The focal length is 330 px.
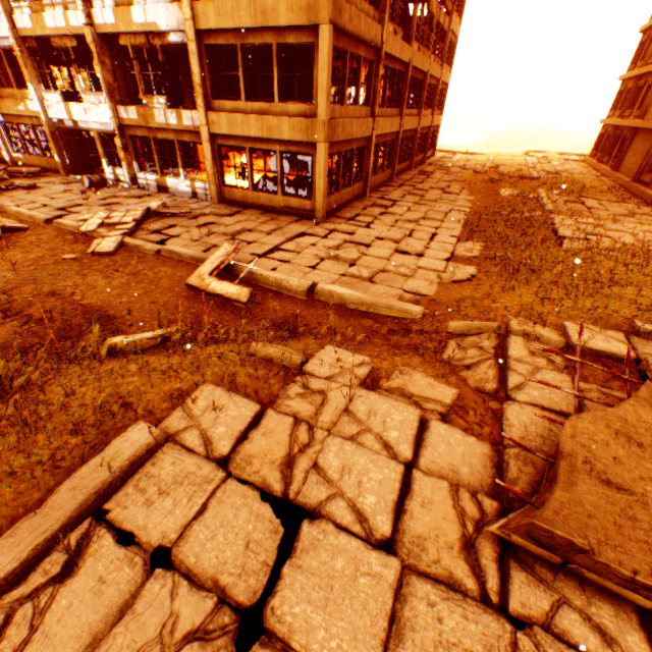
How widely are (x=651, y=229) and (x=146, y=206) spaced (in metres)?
19.9

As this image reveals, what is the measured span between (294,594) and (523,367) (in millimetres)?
4165

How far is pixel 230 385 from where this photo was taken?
389cm

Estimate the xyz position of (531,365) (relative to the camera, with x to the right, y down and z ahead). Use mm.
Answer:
(3038, 580, 4824)

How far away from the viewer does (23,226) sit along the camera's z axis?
34.6 feet

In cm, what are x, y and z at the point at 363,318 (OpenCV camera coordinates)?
(83, -17, 727)

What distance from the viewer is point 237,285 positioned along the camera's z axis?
25.4 feet

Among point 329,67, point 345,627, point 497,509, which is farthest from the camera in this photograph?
point 329,67

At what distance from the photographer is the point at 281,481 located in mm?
3062

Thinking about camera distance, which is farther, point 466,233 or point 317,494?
point 466,233

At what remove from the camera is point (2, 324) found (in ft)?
19.2

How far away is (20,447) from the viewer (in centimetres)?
338

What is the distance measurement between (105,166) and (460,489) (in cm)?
2021

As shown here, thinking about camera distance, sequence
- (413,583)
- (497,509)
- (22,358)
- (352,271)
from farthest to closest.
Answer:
(352,271)
(22,358)
(497,509)
(413,583)

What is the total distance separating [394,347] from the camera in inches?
238

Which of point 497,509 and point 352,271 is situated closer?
point 497,509

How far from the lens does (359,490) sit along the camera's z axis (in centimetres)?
303

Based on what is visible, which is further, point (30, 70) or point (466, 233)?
point (30, 70)

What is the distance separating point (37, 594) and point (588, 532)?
4.00 m

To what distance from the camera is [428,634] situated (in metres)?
2.24

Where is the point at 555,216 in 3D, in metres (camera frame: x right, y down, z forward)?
(9.65, -4.60, 13.69)

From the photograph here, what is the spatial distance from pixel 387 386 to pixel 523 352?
236 centimetres

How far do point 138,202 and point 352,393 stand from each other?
1409 centimetres
